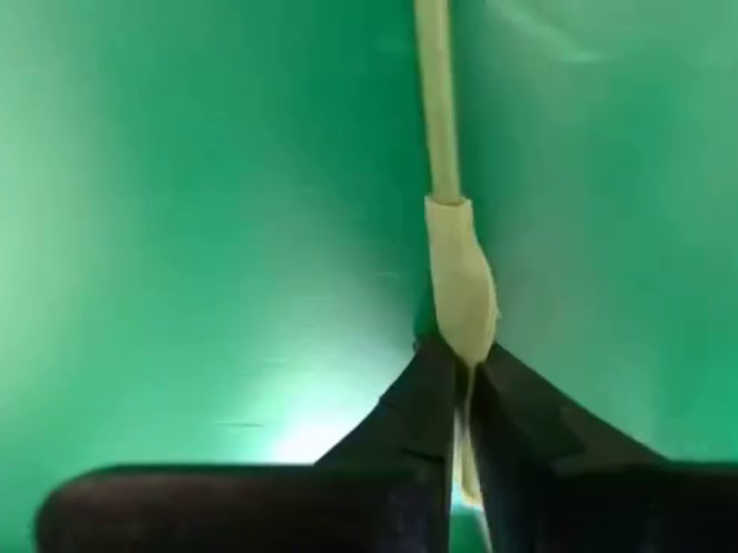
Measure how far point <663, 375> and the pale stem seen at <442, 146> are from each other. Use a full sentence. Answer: The distance of point <663, 375> from the pale stem seen at <442, 146> is about 72 millimeters.
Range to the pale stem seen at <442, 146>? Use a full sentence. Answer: The camera sees the pale stem seen at <442, 146> at a depth of 76 millimeters.
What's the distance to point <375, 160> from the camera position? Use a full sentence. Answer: Measured from the camera, point <375, 160> is 78 millimeters away.
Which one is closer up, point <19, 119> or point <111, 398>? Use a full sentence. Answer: Between point <19, 119> and point <111, 398>, the one that comes first in depth is point <19, 119>.
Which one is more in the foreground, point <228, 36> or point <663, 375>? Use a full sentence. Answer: Looking at point <228, 36> and point <663, 375>, the camera sits closer to point <228, 36>.
